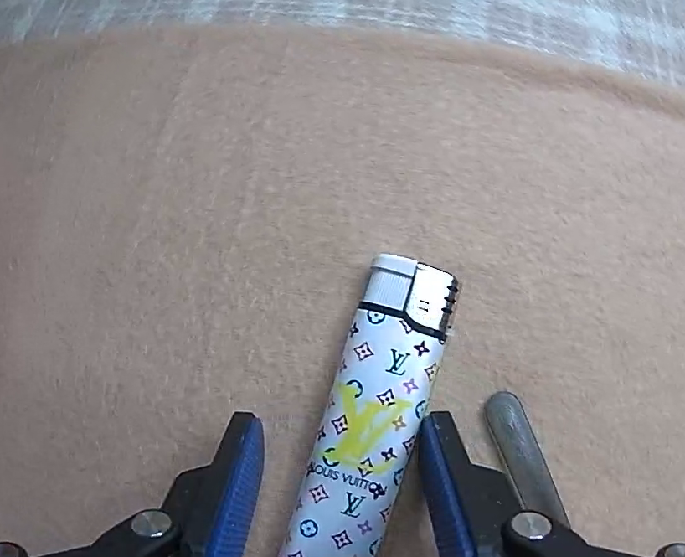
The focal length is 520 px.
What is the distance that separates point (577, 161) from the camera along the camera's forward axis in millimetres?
139

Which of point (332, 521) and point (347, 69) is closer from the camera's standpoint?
point (332, 521)

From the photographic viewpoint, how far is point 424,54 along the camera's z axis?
0.153 meters

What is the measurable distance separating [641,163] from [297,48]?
0.115 m

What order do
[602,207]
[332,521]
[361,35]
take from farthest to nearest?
[361,35] > [602,207] > [332,521]

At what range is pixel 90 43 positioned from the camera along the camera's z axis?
0.173 meters

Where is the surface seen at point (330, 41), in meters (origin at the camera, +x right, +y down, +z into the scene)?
(-0.004, -0.078, 0.158)

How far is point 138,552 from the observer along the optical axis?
6.8cm

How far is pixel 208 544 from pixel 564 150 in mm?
136

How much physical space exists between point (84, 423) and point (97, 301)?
0.120 ft

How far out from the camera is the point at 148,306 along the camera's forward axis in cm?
14.2

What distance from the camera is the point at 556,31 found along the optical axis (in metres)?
0.152

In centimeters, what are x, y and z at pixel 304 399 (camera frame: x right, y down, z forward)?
(-1.0, 3.1, 13.1)

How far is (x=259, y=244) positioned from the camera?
0.142m

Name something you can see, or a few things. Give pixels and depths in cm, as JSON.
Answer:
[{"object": "metal handle", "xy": [520, 456], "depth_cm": 11.9}, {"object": "patterned lighter", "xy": [370, 431], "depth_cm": 11.6}]

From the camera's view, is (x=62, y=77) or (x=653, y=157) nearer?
(x=653, y=157)

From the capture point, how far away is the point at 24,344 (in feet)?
0.470

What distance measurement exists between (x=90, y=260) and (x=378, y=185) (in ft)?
0.298
